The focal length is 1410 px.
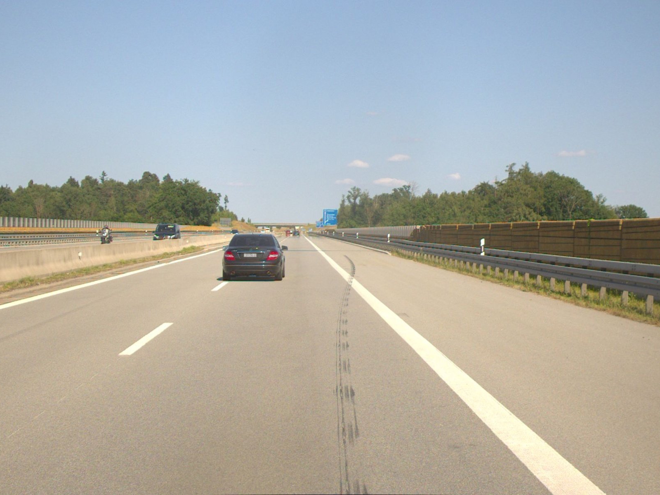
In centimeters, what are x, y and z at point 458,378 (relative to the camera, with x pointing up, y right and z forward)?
(-134, 133, 1459)

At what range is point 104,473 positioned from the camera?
8.79m

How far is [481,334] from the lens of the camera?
2058 centimetres

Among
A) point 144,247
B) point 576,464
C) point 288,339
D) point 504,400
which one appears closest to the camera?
point 576,464

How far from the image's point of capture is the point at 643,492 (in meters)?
8.28

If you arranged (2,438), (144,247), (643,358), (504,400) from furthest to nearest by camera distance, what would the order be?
(144,247) > (643,358) > (504,400) > (2,438)

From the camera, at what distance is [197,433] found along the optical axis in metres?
10.5

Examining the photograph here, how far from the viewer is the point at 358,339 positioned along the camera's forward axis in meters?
19.4

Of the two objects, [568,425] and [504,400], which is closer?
[568,425]

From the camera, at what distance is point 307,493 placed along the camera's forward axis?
27.2 ft

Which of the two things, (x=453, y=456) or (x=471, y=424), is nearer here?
(x=453, y=456)

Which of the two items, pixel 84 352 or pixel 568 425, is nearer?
pixel 568 425

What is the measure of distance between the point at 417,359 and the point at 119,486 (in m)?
8.57

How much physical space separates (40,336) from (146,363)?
13.9ft

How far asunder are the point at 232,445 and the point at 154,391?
11.3ft

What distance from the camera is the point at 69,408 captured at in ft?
39.1

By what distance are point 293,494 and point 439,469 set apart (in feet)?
4.31

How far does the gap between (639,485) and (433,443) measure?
1940mm

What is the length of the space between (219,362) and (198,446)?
615 cm

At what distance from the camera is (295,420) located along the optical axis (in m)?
11.3

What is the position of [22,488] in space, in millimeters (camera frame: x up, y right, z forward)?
(-1393, -1787, 8230)

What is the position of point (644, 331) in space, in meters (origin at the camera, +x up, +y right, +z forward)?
(-1.27, 4.77, 21.44)

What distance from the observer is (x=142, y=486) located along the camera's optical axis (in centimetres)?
829
